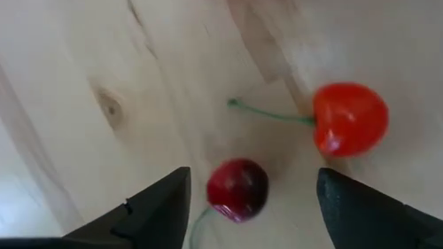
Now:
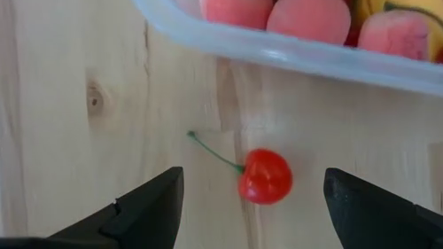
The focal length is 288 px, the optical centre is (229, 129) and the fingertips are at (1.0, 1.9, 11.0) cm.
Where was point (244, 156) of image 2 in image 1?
[309, 102]
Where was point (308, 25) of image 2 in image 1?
out of view
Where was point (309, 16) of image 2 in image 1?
out of view
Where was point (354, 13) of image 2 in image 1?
out of view
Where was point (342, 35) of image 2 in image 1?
out of view
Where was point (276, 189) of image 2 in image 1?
[369, 128]
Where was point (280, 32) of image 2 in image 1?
out of view
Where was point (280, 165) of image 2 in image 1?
[362, 96]
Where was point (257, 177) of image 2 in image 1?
[336, 123]
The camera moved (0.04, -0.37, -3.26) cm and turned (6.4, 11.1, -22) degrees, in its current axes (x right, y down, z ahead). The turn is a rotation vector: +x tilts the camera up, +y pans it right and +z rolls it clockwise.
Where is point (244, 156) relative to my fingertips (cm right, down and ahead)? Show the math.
In image 1: (309, 102)
Lens distortion: small
With the camera's turn undone = (309, 102) rotated by (-6.4, -11.1, 22) degrees = (251, 154)
Disparity in x = 251 - 244 = 7 px, too small to triangulate
Depth by eye ≈ 14.6 cm
Right of the camera = (x - centre x) · depth / focal length = (244 - 229) · 14.6 / 288 = 0.8 cm
Down from the camera = (y - centre y) · depth / focal length = (156 - 129) · 14.6 / 288 = 1.4 cm
Offset = (right, down, depth) - fingertips = (0.8, 1.4, 14.6) - (1.0, 1.9, 11.0) = (-0.2, -0.5, 3.6) cm
Would closing now pinch that exact spot? no
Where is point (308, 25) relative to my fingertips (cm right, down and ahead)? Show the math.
In image 1: out of view, so can't triangulate
Depth by eye ≈ 11.1 cm
Right of the camera = (x - centre x) · depth / focal length = (308 - 229) · 11.1 / 288 = 3.0 cm
Down from the camera = (y - centre y) · depth / focal length = (25 - 129) · 11.1 / 288 = -4.0 cm
Offset = (right, down, depth) - fingertips = (3.0, -4.0, 11.1) - (1.0, 1.9, 11.0) = (2.0, -5.9, 0.1) cm
Would closing now pinch that exact spot? no
